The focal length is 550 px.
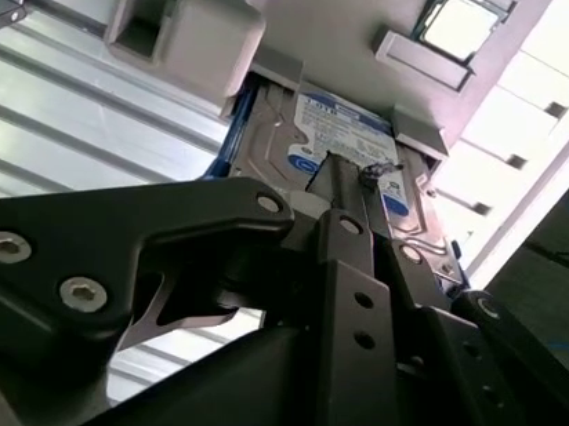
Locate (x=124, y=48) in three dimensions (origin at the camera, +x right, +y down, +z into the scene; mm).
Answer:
(-83, -86, 288)

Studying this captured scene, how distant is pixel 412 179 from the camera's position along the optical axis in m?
0.269

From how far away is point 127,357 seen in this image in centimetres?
46.6

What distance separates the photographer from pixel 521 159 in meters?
0.350

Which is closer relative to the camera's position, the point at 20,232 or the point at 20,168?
the point at 20,232

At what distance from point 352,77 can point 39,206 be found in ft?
0.863

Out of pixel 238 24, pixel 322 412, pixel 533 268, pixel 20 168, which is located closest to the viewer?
pixel 322 412

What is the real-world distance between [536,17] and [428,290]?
24.5 cm

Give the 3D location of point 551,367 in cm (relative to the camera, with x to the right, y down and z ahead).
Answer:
(5.3, 3.1, 10.5)

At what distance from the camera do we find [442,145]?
0.316 meters

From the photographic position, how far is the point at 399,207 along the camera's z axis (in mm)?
238

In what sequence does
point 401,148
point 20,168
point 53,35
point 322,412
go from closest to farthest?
point 322,412
point 401,148
point 53,35
point 20,168

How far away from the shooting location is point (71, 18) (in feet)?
1.070

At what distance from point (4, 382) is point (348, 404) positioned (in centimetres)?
4.4

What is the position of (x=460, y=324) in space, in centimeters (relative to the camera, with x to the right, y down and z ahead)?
(3.3, 2.1, 9.9)

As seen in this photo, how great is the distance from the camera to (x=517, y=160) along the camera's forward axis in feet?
1.150

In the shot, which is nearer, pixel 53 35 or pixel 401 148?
pixel 401 148

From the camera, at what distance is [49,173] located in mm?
380

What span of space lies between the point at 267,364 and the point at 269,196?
0.048 meters

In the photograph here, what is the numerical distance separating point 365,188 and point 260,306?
0.182 feet

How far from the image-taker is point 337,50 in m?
0.315

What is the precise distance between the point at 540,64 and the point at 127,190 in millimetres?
296

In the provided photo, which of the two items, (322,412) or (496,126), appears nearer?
(322,412)
